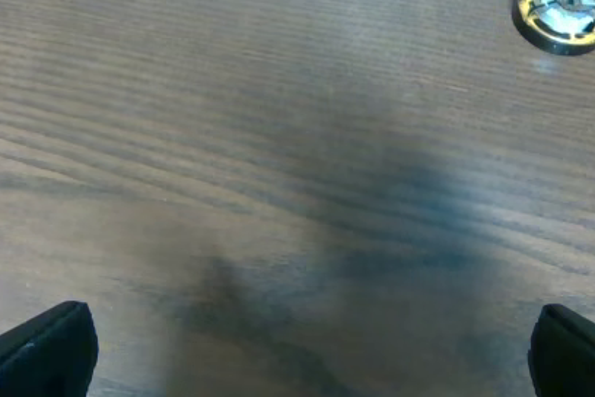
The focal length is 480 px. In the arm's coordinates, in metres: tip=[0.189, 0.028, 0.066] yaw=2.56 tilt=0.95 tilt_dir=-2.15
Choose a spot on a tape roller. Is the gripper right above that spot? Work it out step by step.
Tape roller: pixel (566, 2)
Going straight down, the gripper lands at: (305, 365)
Gap right in the picture ≈ 0.123 m
Gap up in the picture ≈ 0.160 m
Picture right, in the arm's axes = (cos(yaw), sin(yaw)) = (cos(2.56), sin(2.56)) = (-0.836, 0.549)
Picture up, in the arm's axes = (-sin(yaw), cos(yaw)) = (-0.549, -0.836)
Move = gap right × picture right + gap up × picture up = 0.123 × (-0.836, 0.549) + 0.160 × (-0.549, -0.836) = (-0.191, -0.066) m
New position = tip + move = (0.189, 0.028) + (-0.191, -0.066) = (-0.002, -0.038) m
Distance to move = √((-0.191)² + (-0.066)²) = 0.202 m
Lined up (within 0.02 m)? 0.202 ≥ 0.02, so no
